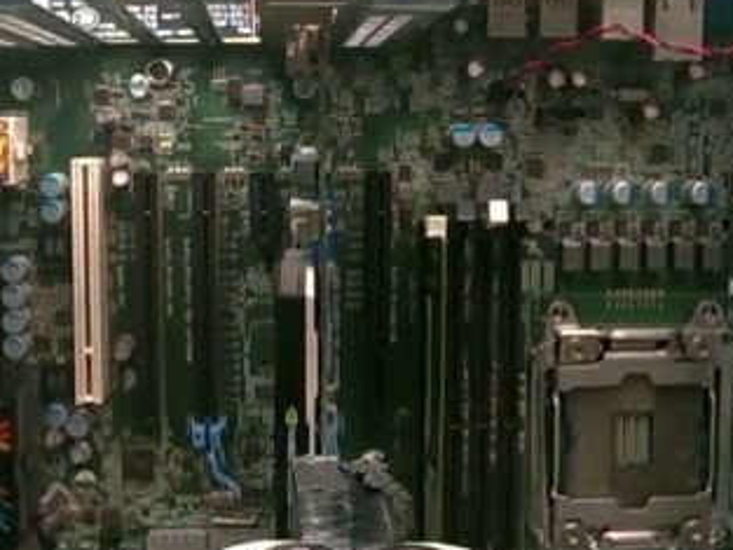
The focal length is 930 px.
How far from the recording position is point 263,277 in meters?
0.333

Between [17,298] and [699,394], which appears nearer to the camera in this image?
[17,298]

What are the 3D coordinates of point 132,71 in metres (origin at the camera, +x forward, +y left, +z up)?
(0.318, 0.083, 0.072)

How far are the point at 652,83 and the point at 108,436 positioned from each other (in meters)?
0.235

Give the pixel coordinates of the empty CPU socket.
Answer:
[631,441]

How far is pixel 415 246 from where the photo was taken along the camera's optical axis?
13.25 inches

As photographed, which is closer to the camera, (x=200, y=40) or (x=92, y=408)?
(x=200, y=40)

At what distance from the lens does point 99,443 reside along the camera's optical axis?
33.5 centimetres

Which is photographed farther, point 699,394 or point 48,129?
point 699,394

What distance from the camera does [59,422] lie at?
0.326m

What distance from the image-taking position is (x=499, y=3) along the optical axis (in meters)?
0.311

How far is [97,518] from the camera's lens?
33.9 cm

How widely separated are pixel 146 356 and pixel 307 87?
11.3 cm

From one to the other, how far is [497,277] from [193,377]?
0.116 metres

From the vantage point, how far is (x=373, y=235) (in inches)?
13.10

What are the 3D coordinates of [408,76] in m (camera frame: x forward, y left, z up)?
(0.328, -0.015, 0.071)

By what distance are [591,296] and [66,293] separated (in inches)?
7.51

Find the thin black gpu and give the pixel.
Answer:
(291,352)

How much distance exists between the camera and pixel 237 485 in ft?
1.118
